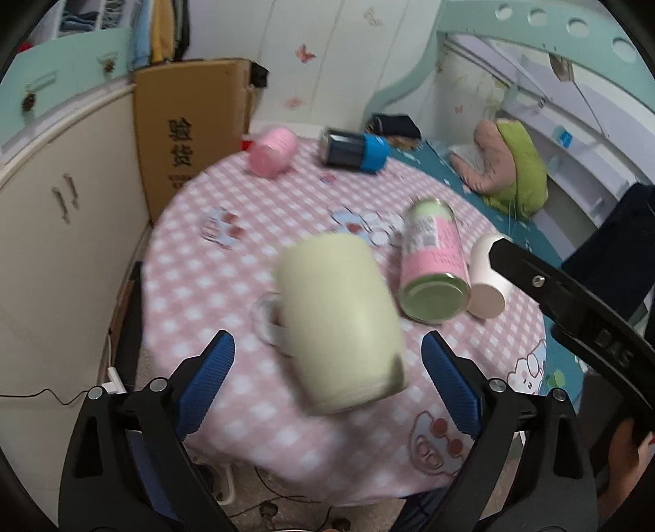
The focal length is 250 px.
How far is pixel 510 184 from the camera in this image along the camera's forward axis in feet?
3.761

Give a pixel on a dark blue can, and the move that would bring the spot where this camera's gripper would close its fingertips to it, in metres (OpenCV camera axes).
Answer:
(354, 149), offset (0.043, -0.218, 0.245)

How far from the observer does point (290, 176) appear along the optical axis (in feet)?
1.170

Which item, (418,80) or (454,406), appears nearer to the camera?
(454,406)

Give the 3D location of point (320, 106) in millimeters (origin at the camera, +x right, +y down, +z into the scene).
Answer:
(-50, -1036, 1428)

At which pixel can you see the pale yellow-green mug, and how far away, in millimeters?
(342,323), 133 millimeters

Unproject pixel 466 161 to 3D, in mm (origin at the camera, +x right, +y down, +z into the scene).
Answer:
(909, -673, 1376)

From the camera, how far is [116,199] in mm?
683

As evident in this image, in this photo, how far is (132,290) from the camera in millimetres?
851

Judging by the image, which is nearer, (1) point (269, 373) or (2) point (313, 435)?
(2) point (313, 435)

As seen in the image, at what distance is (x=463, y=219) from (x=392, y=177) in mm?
152

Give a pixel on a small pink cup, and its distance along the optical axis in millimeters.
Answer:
(272, 152), 310 millimeters

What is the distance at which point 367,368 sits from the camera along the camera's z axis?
0.123 m

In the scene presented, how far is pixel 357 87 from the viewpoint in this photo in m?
1.357

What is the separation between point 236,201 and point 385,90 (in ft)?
5.291

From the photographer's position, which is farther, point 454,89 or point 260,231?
point 454,89

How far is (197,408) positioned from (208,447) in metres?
0.090

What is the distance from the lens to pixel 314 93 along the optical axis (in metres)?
1.347

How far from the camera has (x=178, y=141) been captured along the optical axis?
2.589 feet

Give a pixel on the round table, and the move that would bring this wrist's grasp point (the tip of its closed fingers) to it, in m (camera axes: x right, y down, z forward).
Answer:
(197, 287), offset (-0.114, -0.014, 0.067)

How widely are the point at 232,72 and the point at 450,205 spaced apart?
2.698 feet
